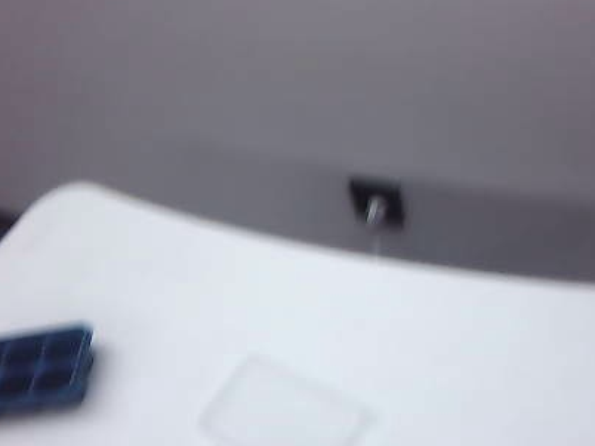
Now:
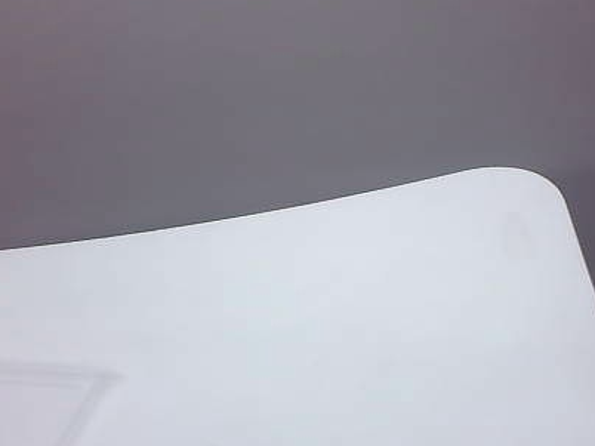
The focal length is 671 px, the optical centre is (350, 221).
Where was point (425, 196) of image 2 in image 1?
out of view
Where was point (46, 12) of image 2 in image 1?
out of view
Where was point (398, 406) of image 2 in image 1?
out of view
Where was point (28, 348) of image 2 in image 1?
[308, 361]
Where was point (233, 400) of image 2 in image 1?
out of view
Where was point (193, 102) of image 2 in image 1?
[448, 90]
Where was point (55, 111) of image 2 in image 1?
[322, 69]
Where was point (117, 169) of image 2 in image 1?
[363, 127]
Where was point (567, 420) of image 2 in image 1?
out of view
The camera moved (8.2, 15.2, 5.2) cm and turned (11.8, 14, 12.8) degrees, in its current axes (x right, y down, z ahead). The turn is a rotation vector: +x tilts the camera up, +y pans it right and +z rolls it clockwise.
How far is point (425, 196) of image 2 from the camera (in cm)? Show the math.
Match in image 1: out of view, so can't triangulate
Estimated depth ≈ 47.3 cm
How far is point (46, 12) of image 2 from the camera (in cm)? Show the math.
Match in image 1: out of view, so can't triangulate
Estimated depth ≈ 74.2 cm
